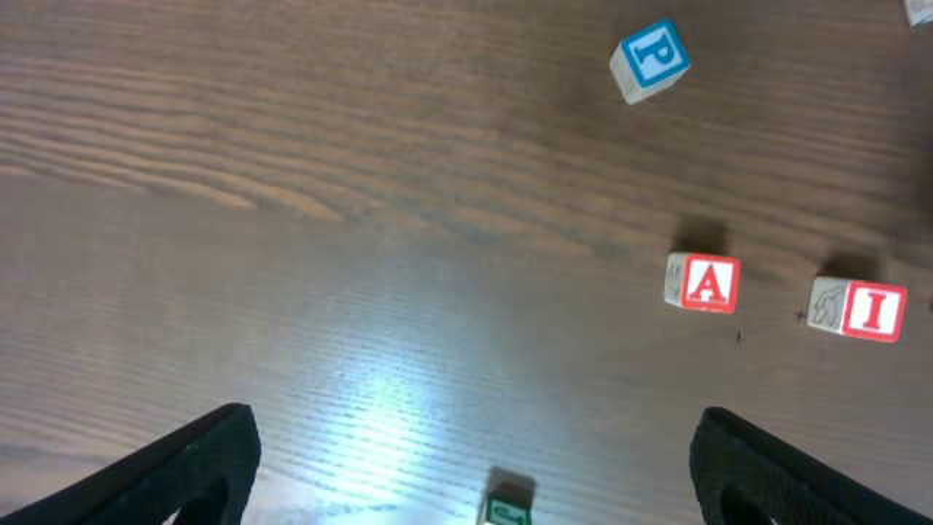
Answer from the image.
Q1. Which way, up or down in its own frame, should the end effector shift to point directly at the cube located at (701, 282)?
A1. down

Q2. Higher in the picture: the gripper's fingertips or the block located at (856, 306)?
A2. the block located at (856, 306)

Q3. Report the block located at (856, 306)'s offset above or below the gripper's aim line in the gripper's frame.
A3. down 5.9 cm

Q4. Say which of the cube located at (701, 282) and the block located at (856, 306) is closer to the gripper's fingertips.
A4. cube

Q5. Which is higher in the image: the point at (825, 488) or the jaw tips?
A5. the jaw tips

